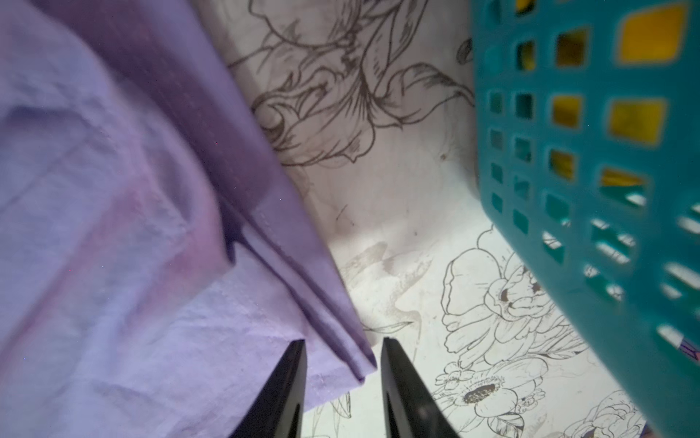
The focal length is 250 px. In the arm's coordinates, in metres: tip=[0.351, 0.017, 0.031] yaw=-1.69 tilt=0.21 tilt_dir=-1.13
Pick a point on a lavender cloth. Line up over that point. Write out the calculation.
Lavender cloth: at (113, 365)
Where the gripper would land: (337, 312)
Error right in the image ≈ -0.090 m
Error up in the image ≈ -0.004 m
Image right, in the arm's axes = (cos(yaw), sin(yaw)) = (cos(-1.69), sin(-1.69)) = (-0.119, -0.993)
Image up, in the arm's axes = (-sin(yaw), cos(yaw)) = (0.993, -0.119)
Move = error right × image right + error up × image up = -0.090 × (-0.119, -0.993) + (-0.004) × (0.993, -0.119) = (0.007, 0.090) m
New position = tip + move = (0.351, 0.017) + (0.007, 0.090) = (0.358, 0.107) m
Length of the move = √(0.007² + 0.090²) = 0.090 m
Lined up before moving (within 0.02 m)? 0.090 ≥ 0.02, so no
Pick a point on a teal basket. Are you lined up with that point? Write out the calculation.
Teal basket: at (589, 102)
Where the gripper would land: (337, 312)
Error right in the image ≈ 0.038 m
Error up in the image ≈ 0.083 m
Image right, in the arm's axes = (cos(yaw), sin(yaw)) = (cos(-1.69), sin(-1.69)) = (-0.119, -0.993)
Image up, in the arm's axes = (-sin(yaw), cos(yaw)) = (0.993, -0.119)
Move = error right × image right + error up × image up = 0.038 × (-0.119, -0.993) + 0.083 × (0.993, -0.119) = (0.078, -0.048) m
New position = tip + move = (0.351, 0.017) + (0.078, -0.048) = (0.429, -0.031) m
Length of the move = √(0.078² + (-0.048)²) = 0.092 m
Lined up (within 0.02 m)? 0.092 ≥ 0.02, so no
